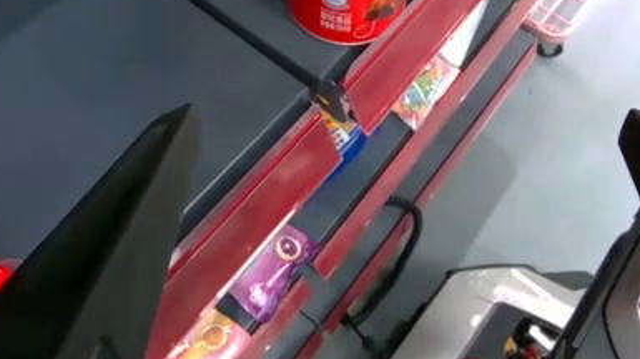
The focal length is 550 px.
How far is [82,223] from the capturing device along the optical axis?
0.093 metres

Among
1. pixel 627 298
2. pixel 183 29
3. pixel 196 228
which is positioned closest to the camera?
pixel 196 228

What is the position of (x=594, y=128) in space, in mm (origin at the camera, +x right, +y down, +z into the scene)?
(725, -132, 1374)

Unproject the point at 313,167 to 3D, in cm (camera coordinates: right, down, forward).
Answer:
(-0.3, -0.6, 29.0)

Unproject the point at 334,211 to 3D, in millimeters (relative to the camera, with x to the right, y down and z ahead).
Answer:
(20, 40, 681)

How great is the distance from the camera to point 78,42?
28.3 centimetres

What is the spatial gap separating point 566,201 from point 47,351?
1.377 metres

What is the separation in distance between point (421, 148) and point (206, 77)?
0.523 metres

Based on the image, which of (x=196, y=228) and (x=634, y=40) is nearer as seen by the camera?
(x=196, y=228)

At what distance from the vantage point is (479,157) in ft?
4.269

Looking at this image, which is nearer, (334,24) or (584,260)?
(334,24)

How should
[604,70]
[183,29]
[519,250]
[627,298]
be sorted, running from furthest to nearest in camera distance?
[604,70], [519,250], [627,298], [183,29]

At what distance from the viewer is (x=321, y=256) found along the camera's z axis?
66.9 centimetres

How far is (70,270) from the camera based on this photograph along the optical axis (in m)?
0.087

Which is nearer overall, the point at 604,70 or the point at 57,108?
the point at 57,108

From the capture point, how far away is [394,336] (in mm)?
1107

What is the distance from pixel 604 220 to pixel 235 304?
3.402 feet

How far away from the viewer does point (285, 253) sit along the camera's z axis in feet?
2.114

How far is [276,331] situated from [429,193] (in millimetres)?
625

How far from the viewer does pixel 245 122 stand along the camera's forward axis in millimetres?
269

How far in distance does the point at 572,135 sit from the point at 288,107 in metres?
1.280

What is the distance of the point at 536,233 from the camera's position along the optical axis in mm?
1255

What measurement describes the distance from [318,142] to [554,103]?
4.189ft
